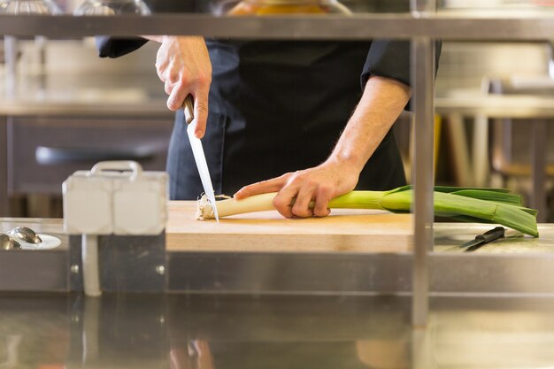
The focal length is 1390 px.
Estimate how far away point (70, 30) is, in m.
1.785
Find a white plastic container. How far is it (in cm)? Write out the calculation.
Location: (115, 200)
Endpoints: (64, 203), (167, 197)
Size in the image = √((167 - 64)² + (203 - 197)²) = 103 px
Actual size ≈ 14.1 cm
Depth = focal length · actual size / size in the image = 1390 · 14.1 / 103 = 190.3 cm
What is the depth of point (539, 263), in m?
1.975
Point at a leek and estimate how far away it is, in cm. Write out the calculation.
Location: (402, 202)
Endpoints: (200, 202), (534, 210)
Size in the image = √((534 - 200)² + (210 - 202)²) = 334 px
Actual size ≈ 51.5 cm
Depth = focal length · actual size / size in the image = 1390 · 51.5 / 334 = 214.3 cm
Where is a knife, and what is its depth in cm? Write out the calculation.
Location: (199, 154)
Endpoints: (185, 98), (218, 222)
Size in the image = √((218 - 185)² + (222 - 98)²) = 128 px
Actual size ≈ 20.1 cm
Depth = focal length · actual size / size in the image = 1390 · 20.1 / 128 = 218.3 cm
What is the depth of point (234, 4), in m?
1.831
